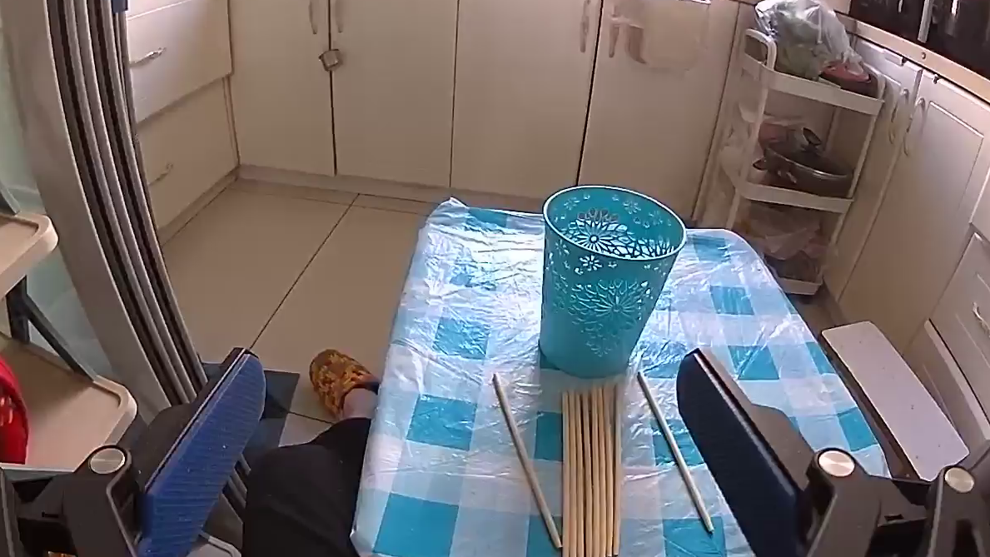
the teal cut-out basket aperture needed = 4.3 inches
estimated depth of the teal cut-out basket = 17.1 inches
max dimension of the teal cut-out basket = 7.4 inches
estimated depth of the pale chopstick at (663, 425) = 16.8 inches
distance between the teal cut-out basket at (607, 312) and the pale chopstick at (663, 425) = 5.0 inches
